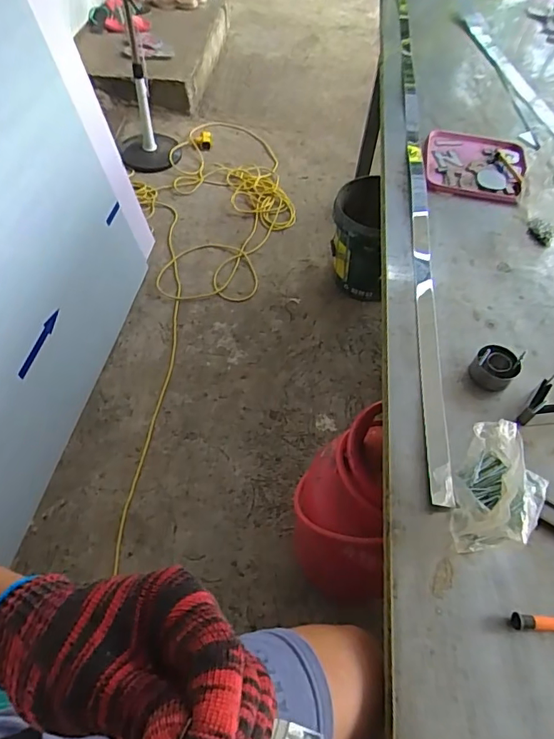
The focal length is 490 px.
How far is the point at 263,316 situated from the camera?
171.4cm

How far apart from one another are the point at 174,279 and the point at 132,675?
5.455 feet

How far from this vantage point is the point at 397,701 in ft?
1.40

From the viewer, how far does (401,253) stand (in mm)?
773

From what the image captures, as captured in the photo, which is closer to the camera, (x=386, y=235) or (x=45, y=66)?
(x=386, y=235)

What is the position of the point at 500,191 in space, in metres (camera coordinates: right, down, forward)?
(0.400, -0.319, 0.871)

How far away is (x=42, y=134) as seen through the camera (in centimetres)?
123.9

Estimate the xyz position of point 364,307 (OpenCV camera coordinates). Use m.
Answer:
(0.315, -0.222, 1.755)

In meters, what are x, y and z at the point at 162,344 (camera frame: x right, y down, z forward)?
(-0.379, -0.082, 1.609)

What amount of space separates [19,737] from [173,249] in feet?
5.75

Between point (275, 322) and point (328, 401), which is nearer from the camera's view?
point (328, 401)

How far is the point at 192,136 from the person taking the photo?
7.581 ft

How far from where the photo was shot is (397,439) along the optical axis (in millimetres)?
571

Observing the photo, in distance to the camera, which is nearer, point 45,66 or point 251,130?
point 45,66

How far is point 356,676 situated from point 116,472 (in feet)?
3.46

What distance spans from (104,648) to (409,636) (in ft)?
1.12

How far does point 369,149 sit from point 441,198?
989 millimetres

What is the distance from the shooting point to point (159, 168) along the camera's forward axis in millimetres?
2177

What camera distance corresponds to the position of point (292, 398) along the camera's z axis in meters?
1.50

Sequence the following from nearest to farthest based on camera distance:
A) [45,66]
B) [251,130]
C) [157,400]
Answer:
[45,66], [157,400], [251,130]

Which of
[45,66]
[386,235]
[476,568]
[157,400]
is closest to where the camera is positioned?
[476,568]

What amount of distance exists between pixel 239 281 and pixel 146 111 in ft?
3.06

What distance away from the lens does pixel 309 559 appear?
1188 mm
